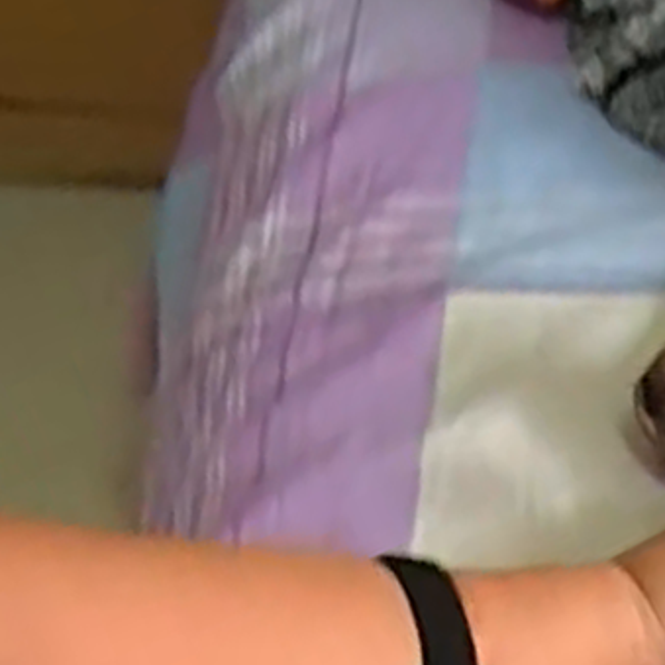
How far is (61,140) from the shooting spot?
137.8 centimetres

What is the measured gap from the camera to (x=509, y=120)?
70.7 cm

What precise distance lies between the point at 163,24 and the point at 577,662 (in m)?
0.915

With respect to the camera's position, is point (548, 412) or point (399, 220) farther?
point (399, 220)

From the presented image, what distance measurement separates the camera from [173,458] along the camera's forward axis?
61.2 centimetres

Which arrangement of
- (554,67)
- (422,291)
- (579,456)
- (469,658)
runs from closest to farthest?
(469,658) → (579,456) → (422,291) → (554,67)

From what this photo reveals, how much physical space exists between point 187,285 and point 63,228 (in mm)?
766

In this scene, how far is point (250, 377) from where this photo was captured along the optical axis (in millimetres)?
632

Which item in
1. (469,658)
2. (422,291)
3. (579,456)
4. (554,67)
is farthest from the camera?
(554,67)

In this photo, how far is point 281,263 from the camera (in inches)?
26.29

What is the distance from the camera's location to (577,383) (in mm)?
598

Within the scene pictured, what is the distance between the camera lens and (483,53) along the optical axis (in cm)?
73.4

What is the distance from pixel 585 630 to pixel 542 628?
0.052ft

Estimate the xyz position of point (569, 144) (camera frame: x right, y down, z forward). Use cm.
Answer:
(11.0, -8.7, 69.6)

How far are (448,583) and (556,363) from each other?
6.24 inches

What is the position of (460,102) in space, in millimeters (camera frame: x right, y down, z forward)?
(61, -110, 717)

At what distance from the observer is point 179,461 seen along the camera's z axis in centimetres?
60.9

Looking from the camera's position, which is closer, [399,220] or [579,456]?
[579,456]

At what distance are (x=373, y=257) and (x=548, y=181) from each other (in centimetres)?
9.0

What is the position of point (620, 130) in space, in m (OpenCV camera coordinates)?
(0.135, -0.095, 0.703)

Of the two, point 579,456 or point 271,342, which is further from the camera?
point 271,342

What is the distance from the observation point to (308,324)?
0.643 m

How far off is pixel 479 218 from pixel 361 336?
8.0 cm
